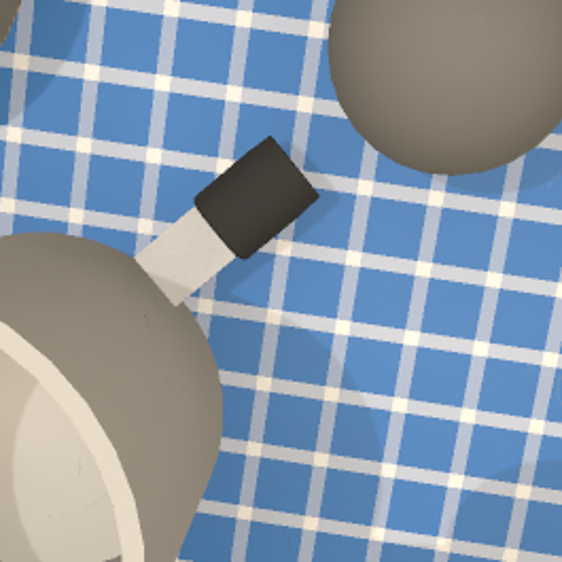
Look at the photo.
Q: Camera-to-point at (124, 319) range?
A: approximately 6.0 inches
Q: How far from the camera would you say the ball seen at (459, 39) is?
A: approximately 5.7 inches
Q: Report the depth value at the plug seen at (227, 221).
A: approximately 7.1 inches
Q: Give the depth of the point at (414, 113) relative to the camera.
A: approximately 6.0 inches
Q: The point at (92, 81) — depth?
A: approximately 7.7 inches
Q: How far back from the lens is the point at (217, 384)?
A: approximately 7.7 inches
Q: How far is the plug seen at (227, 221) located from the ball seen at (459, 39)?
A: approximately 2.4 inches
